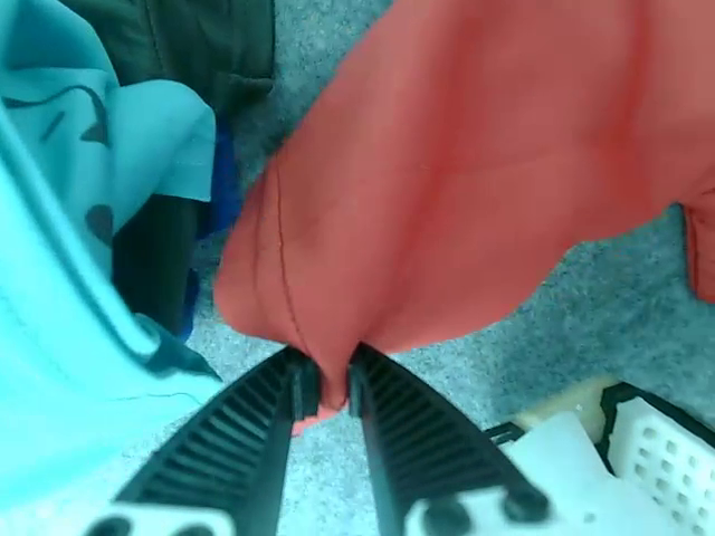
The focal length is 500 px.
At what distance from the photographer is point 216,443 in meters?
0.09

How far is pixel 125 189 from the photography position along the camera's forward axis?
4.80 inches

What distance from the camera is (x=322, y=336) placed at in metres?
0.13

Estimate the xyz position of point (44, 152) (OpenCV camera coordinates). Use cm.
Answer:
(-7.1, -2.7, 11.5)

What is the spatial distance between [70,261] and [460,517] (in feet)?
0.26

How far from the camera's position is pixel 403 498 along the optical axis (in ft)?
0.27

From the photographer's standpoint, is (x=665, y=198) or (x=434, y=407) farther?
(x=665, y=198)

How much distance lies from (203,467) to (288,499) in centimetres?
18.3

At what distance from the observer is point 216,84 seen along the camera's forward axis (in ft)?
0.57

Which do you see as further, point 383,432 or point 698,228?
point 698,228

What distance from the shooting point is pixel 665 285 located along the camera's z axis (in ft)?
0.66

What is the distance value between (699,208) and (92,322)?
0.19 metres

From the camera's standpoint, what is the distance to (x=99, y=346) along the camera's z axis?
0.323ft

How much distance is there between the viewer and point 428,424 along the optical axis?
9.7 cm

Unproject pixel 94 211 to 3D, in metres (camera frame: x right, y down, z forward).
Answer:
(-0.055, -0.012, 0.107)

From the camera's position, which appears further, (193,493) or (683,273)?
(683,273)

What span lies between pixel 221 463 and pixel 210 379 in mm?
65
